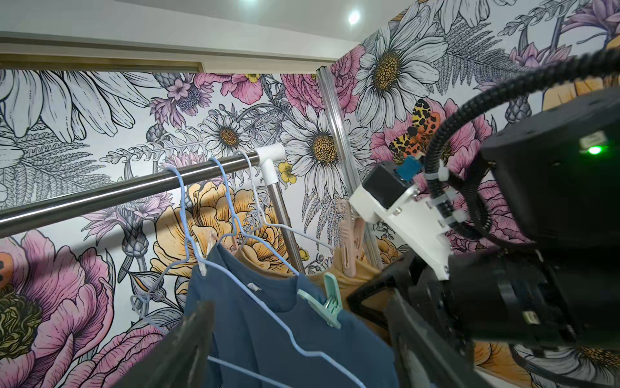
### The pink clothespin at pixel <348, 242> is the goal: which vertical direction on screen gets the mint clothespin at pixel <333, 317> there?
up

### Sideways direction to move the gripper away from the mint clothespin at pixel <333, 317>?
left

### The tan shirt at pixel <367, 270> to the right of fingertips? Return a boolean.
true

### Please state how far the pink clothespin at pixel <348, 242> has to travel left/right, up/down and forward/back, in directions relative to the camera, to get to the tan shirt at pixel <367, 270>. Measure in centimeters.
right by 1.9 cm, then down by 2.6 cm, then back by 0.2 cm

